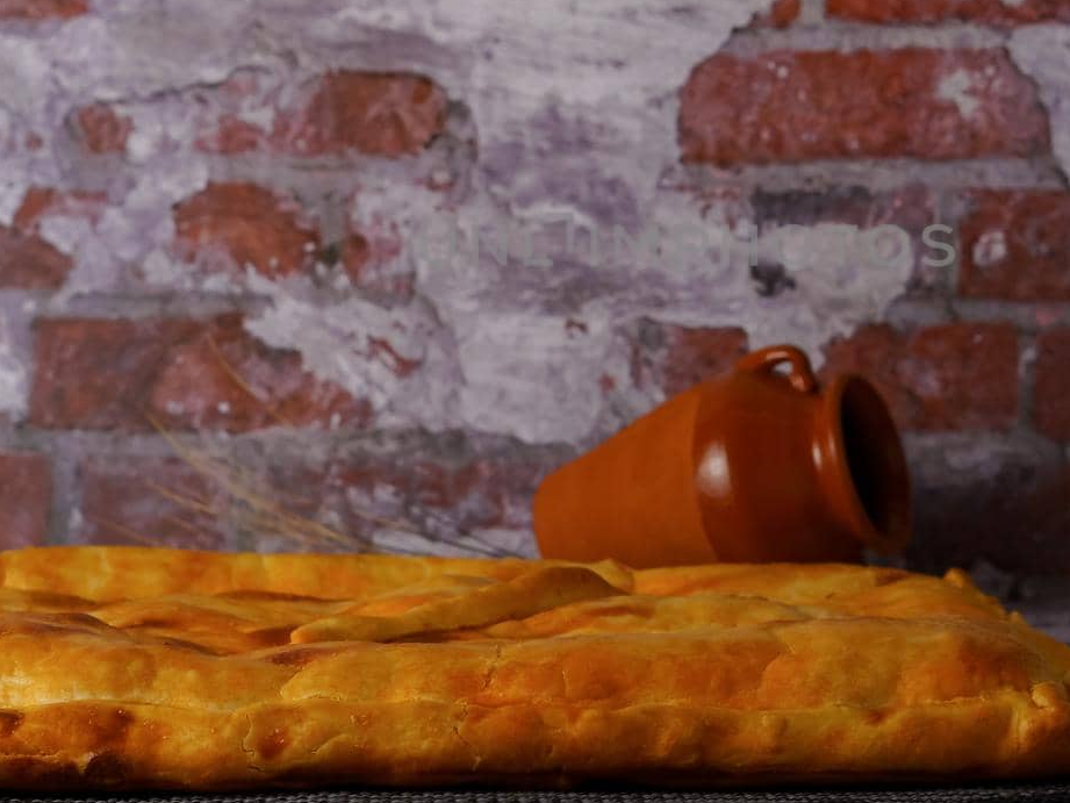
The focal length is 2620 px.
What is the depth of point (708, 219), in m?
1.25
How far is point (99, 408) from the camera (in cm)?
125.3
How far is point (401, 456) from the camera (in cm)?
125.4
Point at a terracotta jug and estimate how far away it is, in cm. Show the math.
Location: (735, 474)
Edges: (535, 511), (899, 447)
Apparent size = sqrt((899 - 535)**2 + (511 - 447)**2) = 370 px
Actual size ~ 15.5 cm
Distance from the camera = focal length * actual size / apparent size = 2620 * 15.5 / 370 = 109.8 cm
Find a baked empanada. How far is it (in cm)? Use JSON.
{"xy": [455, 676], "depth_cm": 84.2}
